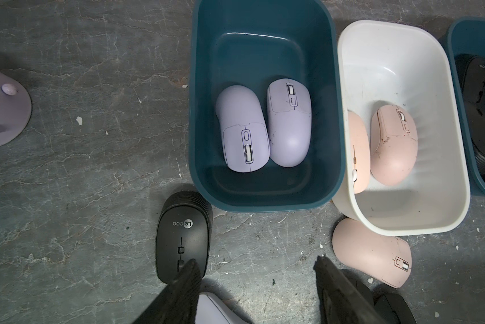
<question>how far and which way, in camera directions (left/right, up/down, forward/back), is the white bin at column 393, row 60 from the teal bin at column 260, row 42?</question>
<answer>right 20.3 cm; down 2.0 cm; forward 1.0 cm</answer>
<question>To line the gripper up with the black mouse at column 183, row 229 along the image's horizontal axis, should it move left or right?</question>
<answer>left</answer>
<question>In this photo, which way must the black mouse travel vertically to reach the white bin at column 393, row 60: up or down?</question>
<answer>up</answer>
